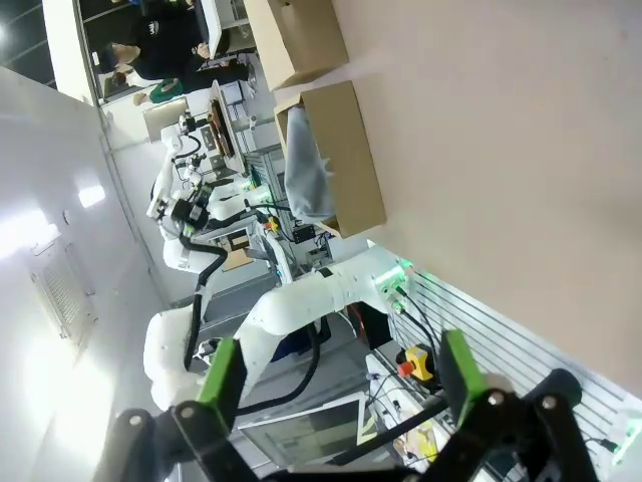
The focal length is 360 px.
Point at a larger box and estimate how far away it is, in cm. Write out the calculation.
Location: (331, 105)
Opposite edges: (311, 91), (348, 235)
Span in the image = √((348 - 311)² + (235 - 91)²) = 149 px
True span ≈ 23.4 cm
Depth = focal length · true span / span in the image = 360 · 23.4 / 149 = 56.5 cm
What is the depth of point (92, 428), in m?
2.054
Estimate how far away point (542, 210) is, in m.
0.285
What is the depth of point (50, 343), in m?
1.993
